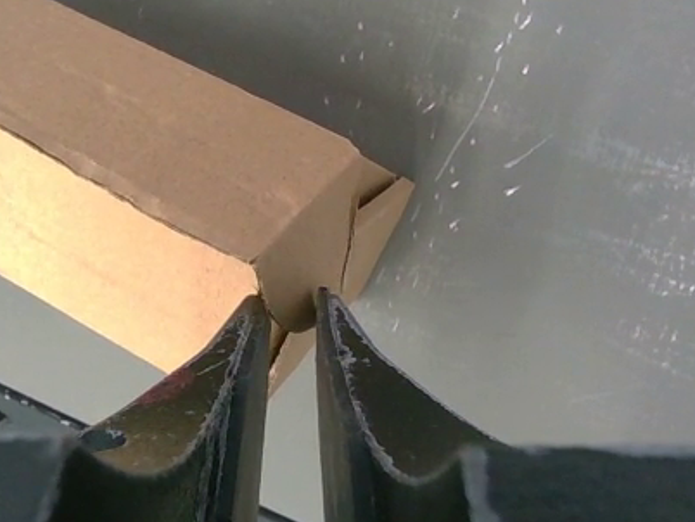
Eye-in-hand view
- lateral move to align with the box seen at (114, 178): left by 4.0 cm
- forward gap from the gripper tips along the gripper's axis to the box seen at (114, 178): 2.4 cm
